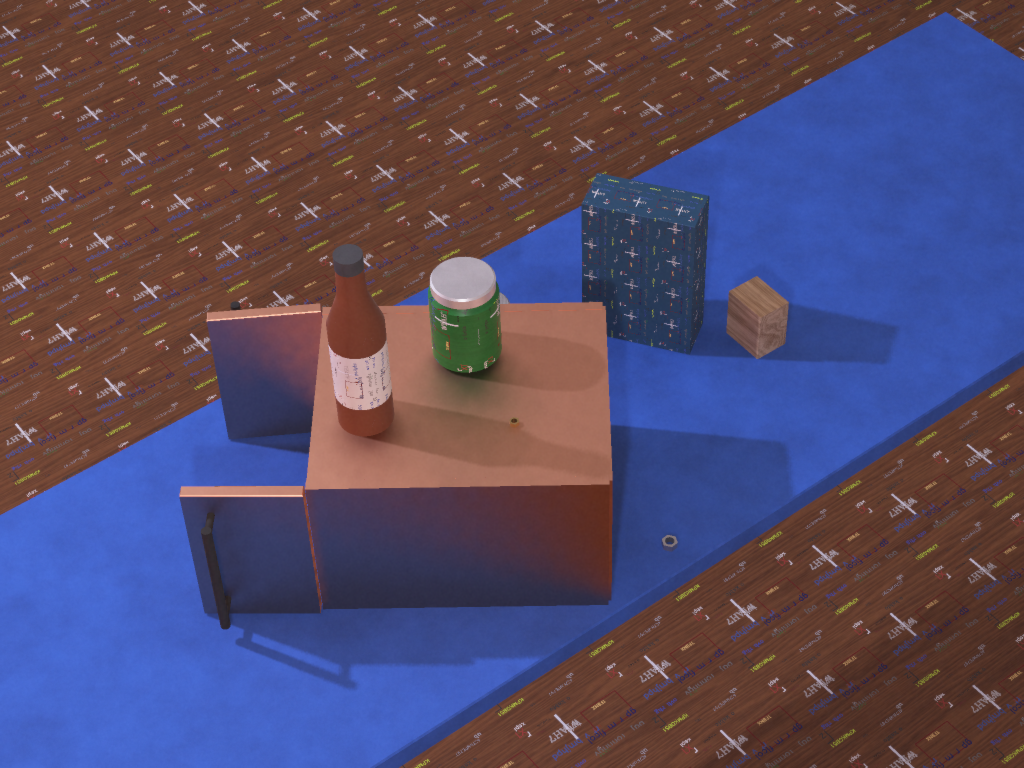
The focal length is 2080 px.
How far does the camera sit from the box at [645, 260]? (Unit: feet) 8.1
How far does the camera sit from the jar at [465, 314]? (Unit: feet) 7.2
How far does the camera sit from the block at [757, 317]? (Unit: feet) 8.2
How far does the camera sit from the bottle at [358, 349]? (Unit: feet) 6.9
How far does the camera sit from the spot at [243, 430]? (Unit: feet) 8.0
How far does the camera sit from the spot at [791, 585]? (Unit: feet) 10.8
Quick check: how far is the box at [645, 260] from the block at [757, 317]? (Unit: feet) 0.5
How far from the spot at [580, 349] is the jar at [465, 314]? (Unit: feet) 0.5
